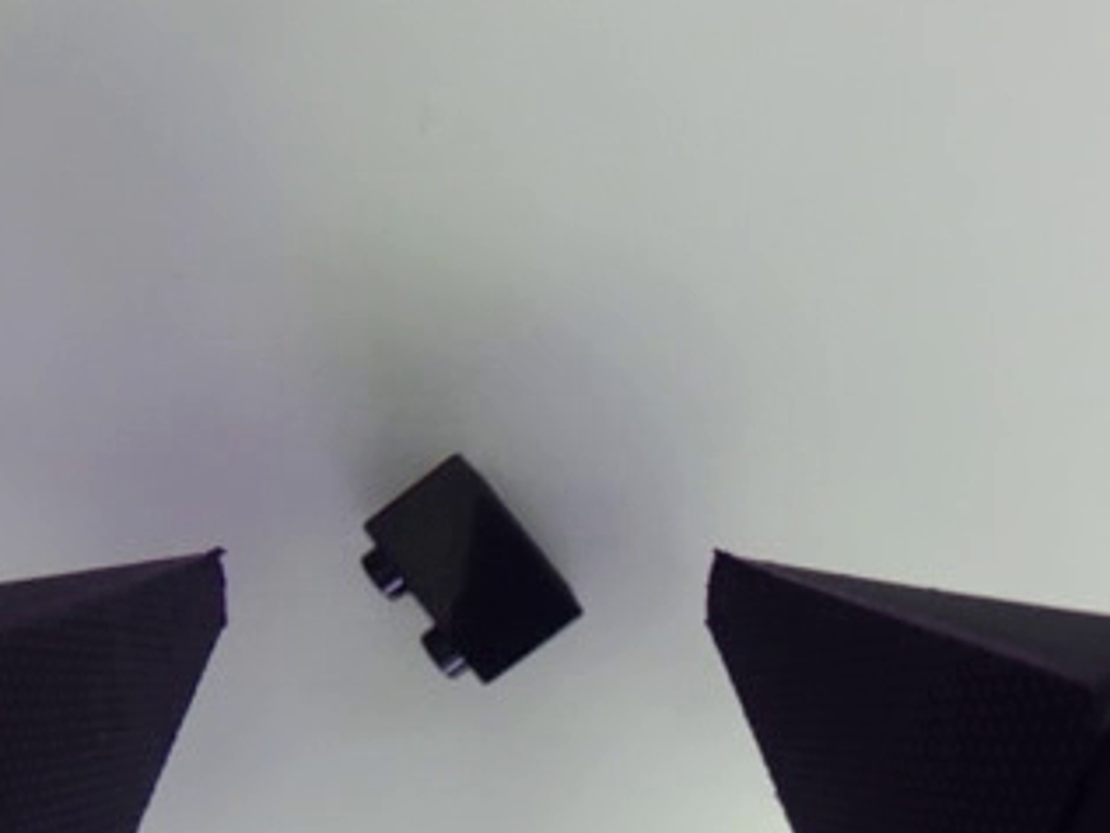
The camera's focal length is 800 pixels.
Query: How wide does the hand have to open to take the small black brick at (467, 575)? [cm] No need to be exact. Tell me briefly.
Result: Around 2 cm across.
Query: What's the span of the small black brick at (467, 575) along its longest direction? [cm] No need to be exact. Tell me briefly.
Result: 3 cm.
Query: Looking at this photo, what's the depth of the small black brick at (467, 575)? [cm] No need to be exact. Tell me briefly.
Result: Close to 12 cm.
